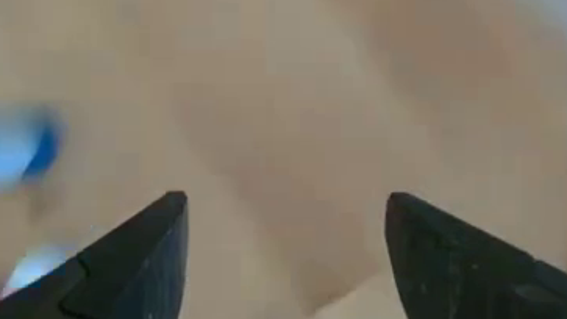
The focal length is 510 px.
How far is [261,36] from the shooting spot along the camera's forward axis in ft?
0.772

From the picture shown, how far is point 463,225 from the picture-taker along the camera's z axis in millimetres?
86

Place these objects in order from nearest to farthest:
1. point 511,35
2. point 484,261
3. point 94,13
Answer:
1. point 484,261
2. point 511,35
3. point 94,13

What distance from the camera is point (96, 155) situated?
0.250 metres

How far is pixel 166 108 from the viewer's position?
24.4 cm

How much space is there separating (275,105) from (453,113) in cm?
8.0

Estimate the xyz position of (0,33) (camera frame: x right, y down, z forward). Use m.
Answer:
(-0.151, -0.067, 0.250)

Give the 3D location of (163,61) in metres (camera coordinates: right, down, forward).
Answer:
(-0.060, -0.048, 0.242)

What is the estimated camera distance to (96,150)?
0.820 feet

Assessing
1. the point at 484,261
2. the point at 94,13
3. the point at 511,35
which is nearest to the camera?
the point at 484,261

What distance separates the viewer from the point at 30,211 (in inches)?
10.12

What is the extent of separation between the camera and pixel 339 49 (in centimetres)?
23.2

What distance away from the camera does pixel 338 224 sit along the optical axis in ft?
0.784

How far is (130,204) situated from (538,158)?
19.0 centimetres

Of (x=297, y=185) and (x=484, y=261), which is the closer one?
(x=484, y=261)

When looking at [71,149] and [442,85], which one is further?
[71,149]

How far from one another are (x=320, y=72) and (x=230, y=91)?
4.4 cm

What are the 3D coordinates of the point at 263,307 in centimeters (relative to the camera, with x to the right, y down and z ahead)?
(-1.1, 7.1, 24.6)

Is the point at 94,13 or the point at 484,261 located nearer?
the point at 484,261

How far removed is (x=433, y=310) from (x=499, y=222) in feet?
0.526

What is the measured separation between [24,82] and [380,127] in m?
0.183

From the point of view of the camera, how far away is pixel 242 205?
0.243 metres
